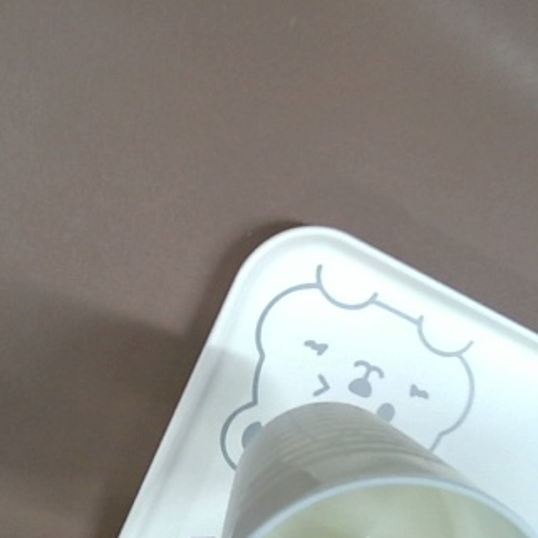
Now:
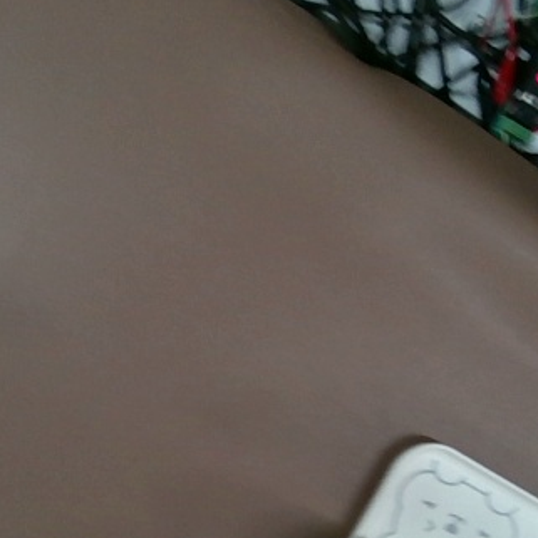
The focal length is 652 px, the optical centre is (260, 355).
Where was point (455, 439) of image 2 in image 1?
[352, 225]
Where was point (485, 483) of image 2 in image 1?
[412, 300]
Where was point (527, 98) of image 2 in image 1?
out of view
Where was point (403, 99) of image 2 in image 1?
out of view
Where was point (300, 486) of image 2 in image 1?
[66, 335]
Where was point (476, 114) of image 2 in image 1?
out of view
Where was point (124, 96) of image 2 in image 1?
out of view
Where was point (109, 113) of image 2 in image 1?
out of view
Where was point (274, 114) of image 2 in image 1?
out of view
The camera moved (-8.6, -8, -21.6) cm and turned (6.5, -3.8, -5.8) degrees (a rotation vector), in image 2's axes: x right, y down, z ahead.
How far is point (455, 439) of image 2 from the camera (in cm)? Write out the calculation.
Same point in image 1: (352, 225)
Lens distortion: small
Corrected for the turn = (352, 225) rotated by (-6.5, 3.8, 5.8) degrees = (404, 311)
Shift in y = 311 - 439 = -128 px
Pixels from centre = 311 - 355 = -44 px
Depth = (focal length · move down - pixels from centre · move ahead) / shift = (652 · (-8) - (-44) · (-21.6)) / (-128) = (-5216 - 950.4) / (-128) = -6166.4 / (-128) = 48.2 cm
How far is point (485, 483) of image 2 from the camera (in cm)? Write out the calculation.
Same point in image 1: (412, 300)
Lens distortion: small
Corrected for the turn = (412, 300) rotated by (-6.5, 3.8, 5.8) degrees = (459, 392)
Shift in y = 392 - 483 = -91 px
Pixels from centre = 392 - 355 = 37 px
Depth = (focal length · move down - pixels from centre · move ahead) / shift = (652 · (-8) - 37 · (-21.6)) / (-91) = (-5216 - (-799.2)) / (-91) = -4416.8 / (-91) = 48.5 cm
